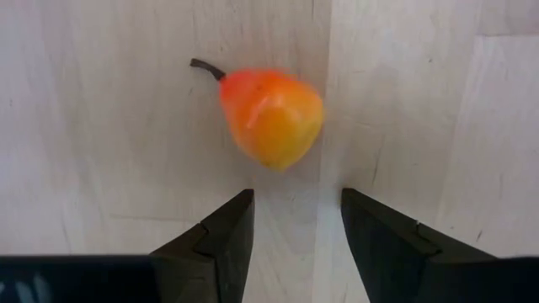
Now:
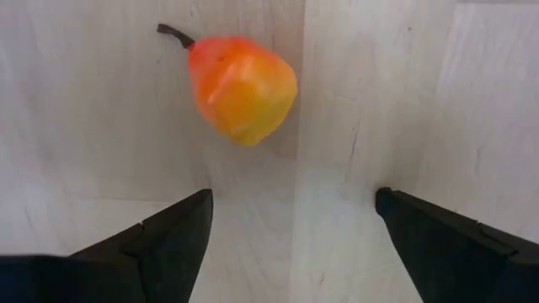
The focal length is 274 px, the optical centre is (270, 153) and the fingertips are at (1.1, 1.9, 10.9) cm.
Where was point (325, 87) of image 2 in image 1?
[347, 114]
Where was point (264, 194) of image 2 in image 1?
[289, 215]
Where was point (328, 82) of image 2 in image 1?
[350, 110]
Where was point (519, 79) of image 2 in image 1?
out of view
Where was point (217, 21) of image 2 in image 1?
[246, 55]
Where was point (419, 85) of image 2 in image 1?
[441, 113]
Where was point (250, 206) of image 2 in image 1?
[272, 226]
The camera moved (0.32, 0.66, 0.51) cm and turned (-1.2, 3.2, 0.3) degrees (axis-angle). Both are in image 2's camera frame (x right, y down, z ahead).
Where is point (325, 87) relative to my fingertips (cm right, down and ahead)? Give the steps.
Match in image 1: (347, 114)
Lens distortion: small
With the camera's turn undone = (347, 114) rotated by (1.2, -3.2, -0.3) degrees = (331, 108)
Shift in y = 108 - 87 = 21 px
Pixels from centre = 108 - 153 = -45 px
Depth = (focal length * move down - pixels from centre * move ahead) / shift = (274 * 0.66 - (-45) * 0.51) / 21 = (180.84 - (-22.95)) / 21 = 203.79 / 21 = 9.7 cm
Right of the camera = (x - centre x) * depth / focal length = (325 - 270) * 9.7 / 274 = 1.9 cm
Down from the camera = (y - centre y) * depth / focal length = (87 - 153) * 9.7 / 274 = -2.3 cm
Offset = (right, down, depth) - fingertips = (1.9, -2.3, 9.7) - (1.1, 1.9, 10.9) = (0.8, -4.2, -1.2) cm
Is that point where the fingertips would close? no
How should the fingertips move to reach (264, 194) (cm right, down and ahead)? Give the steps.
Match in image 1: (289, 215)
Lens distortion: small
With the camera's turn undone = (289, 215) rotated by (1.2, -3.2, -0.3) degrees = (274, 209)
Shift in y = 209 - 194 = 15 px
Pixels from centre = 209 - 153 = 56 px
Depth = (focal length * move down - pixels from centre * move ahead) / shift = (274 * 0.66 - 56 * 0.51) / 15 = (180.84 - 28.56) / 15 = 152.28 / 15 = 10.2 cm
Right of the camera = (x - centre x) * depth / focal length = (264 - 270) * 10.2 / 274 = -0.2 cm
Down from the camera = (y - centre y) * depth / focal length = (194 - 153) * 10.2 / 274 = 1.5 cm
Offset = (right, down, depth) - fingertips = (-0.2, 1.5, 10.2) - (1.1, 1.9, 10.9) = (-1.3, -0.4, -0.7) cm
Is that point where the fingertips would close? yes
